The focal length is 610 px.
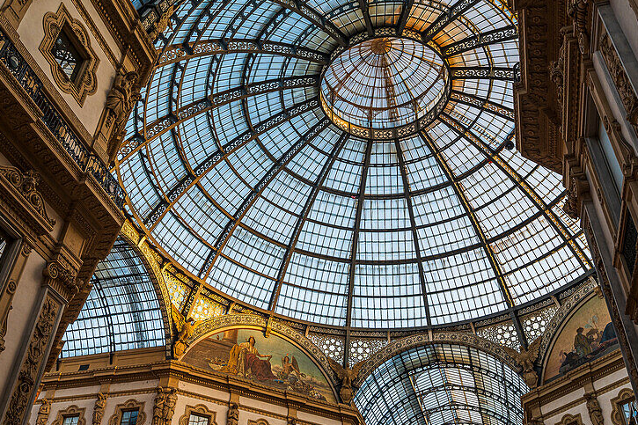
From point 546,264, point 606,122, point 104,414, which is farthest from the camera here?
point 546,264

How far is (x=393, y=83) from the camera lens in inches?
1672

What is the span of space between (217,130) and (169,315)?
12.0m

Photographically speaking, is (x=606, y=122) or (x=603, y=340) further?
(x=603, y=340)

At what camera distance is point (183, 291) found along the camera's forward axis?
124 ft

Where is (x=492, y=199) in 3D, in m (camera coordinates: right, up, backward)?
(11.77, 0.88, -41.86)

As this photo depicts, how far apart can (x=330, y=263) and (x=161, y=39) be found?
20183 millimetres

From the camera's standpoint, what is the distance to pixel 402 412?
5211cm

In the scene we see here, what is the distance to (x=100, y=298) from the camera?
123 ft

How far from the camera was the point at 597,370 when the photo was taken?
33.3m

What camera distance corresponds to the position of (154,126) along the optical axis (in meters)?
35.2

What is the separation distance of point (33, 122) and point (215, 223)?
25.5 metres

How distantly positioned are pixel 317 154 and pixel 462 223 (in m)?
11.3

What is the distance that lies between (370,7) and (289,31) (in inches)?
198

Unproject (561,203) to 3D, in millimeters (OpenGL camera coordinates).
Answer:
(15590, 546, -39641)

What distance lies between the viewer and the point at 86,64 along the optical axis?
18.6 metres

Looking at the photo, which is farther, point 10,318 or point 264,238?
point 264,238

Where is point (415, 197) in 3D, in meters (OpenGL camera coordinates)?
(6.89, 1.05, -43.81)

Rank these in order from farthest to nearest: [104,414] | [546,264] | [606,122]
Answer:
[546,264]
[104,414]
[606,122]

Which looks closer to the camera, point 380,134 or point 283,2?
point 283,2

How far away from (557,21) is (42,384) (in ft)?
105

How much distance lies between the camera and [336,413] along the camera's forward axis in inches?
1465

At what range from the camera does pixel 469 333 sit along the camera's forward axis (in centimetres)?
4205
